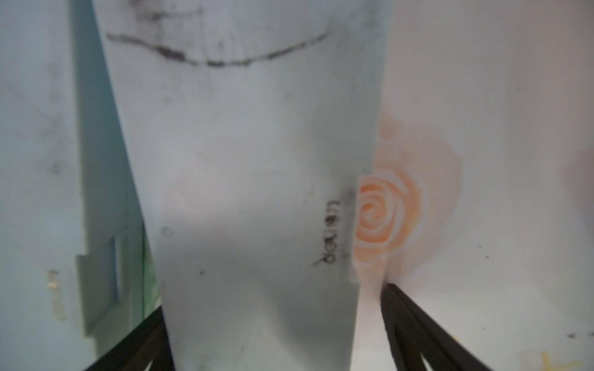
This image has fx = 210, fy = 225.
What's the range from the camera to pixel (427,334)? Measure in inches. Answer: The depth is 2.8 inches.
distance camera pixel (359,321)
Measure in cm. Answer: Looks like 9.7 centimeters.
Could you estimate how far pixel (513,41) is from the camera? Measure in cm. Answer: The camera is 6.5 centimeters from pixel (513,41).
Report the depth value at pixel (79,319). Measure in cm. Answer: Approximately 6.7 centimeters.
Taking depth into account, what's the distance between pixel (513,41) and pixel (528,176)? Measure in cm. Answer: Somewhere around 4.5 centimeters.
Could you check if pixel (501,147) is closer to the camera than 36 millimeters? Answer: no
